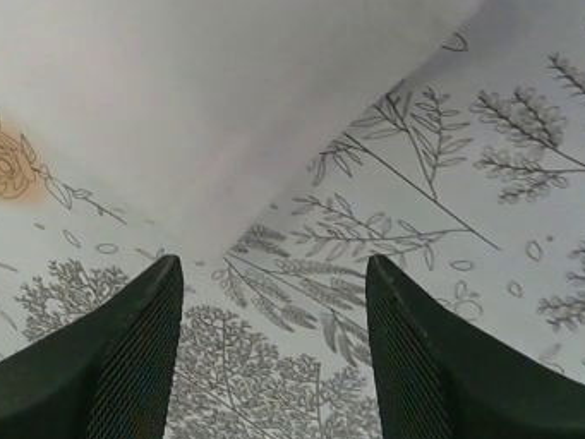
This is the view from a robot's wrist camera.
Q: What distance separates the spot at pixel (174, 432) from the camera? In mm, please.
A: around 272mm
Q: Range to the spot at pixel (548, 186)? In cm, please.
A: around 18.2cm
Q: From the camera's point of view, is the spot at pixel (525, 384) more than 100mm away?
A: no
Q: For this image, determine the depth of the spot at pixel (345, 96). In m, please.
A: around 0.176m
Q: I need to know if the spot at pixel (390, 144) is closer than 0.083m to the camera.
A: no
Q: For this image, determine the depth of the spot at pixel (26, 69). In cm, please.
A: around 18.7cm
